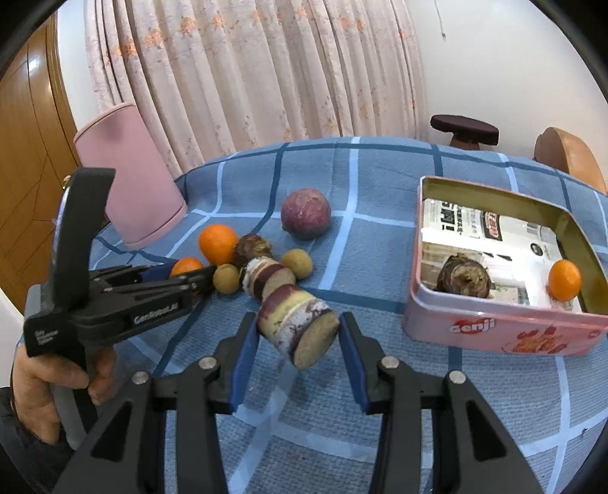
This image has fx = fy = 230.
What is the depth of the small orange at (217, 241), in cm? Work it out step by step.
Real span: about 3.8 cm
Endpoints: (212, 264), (222, 224)
Span in the image = sqrt((222 - 212)^2 + (264 - 224)^2) = 41 px
Depth = focal length * real span / span in the image = 230 * 3.8 / 41 = 21.3 cm
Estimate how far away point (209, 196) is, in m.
0.36
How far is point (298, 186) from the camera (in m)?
0.29
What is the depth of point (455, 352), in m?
0.12
